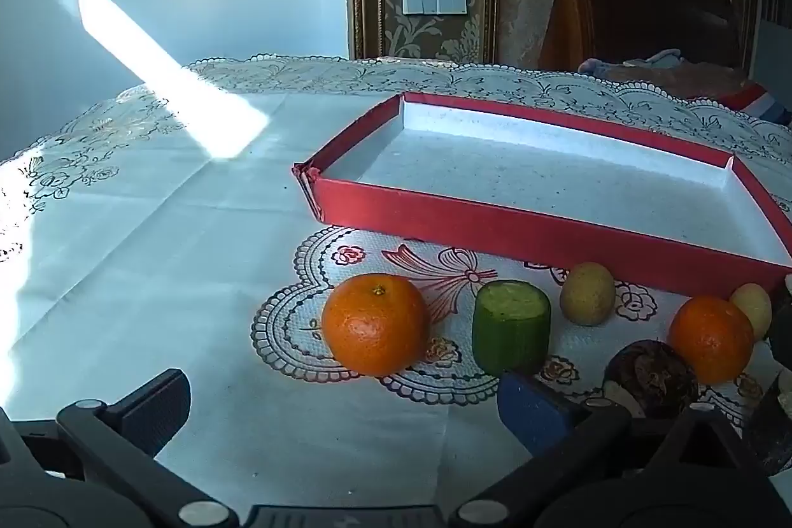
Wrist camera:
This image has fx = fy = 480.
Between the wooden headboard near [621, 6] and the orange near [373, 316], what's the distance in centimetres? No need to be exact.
Approx. 149 cm
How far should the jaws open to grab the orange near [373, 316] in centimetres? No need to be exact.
Approx. 4 cm
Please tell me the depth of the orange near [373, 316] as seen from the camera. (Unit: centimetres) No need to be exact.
Approx. 17 cm
